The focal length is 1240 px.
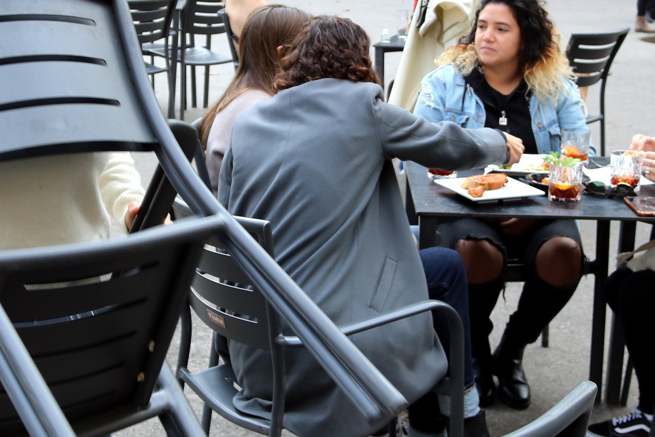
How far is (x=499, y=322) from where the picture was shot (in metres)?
5.02

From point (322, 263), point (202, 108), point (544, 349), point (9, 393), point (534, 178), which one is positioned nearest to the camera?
point (9, 393)

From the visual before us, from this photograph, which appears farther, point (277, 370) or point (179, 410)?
point (277, 370)

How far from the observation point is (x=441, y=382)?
11.8 feet

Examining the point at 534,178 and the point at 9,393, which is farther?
the point at 534,178

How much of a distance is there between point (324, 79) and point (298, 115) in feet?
0.46

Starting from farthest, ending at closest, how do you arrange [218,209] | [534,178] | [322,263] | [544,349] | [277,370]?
[544,349], [534,178], [322,263], [277,370], [218,209]

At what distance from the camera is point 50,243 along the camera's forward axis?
6.53 ft

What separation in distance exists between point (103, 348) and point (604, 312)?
9.04 ft

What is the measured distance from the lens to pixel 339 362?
1569 mm

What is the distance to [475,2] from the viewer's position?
19.5 ft

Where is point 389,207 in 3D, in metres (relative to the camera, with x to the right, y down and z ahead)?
(0.17, -0.03, 3.38)

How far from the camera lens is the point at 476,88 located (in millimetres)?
4635

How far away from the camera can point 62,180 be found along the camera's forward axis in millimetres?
2002

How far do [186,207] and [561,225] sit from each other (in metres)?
2.11

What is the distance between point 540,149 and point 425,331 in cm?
159

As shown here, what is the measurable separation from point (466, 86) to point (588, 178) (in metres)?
0.85

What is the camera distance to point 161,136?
6.08 ft

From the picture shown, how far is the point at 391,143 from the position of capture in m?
3.33

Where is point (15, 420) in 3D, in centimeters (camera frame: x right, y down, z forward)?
(-47, 30, 184)

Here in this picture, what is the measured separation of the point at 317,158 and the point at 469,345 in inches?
33.6

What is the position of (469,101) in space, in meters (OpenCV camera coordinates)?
(0.52, -0.43, 4.60)

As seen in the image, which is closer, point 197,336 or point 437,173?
point 437,173
